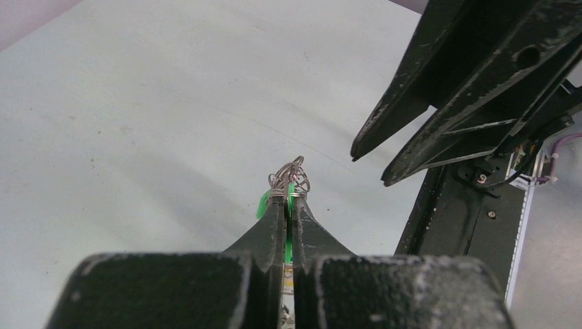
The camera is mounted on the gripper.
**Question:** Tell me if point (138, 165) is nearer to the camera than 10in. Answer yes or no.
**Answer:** No

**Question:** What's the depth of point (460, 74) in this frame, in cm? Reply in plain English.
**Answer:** In this image, the depth of point (460, 74) is roughly 16.3cm.

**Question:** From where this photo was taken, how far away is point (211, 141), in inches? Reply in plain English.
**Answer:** Point (211, 141) appears at a camera distance of 17.6in.

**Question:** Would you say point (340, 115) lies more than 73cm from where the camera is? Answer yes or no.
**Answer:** No

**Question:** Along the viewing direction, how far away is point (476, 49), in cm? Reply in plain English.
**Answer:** From the viewpoint of this photo, point (476, 49) is 15.2cm away.

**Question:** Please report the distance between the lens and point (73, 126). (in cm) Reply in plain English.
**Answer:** The distance from the camera to point (73, 126) is 43.7cm.

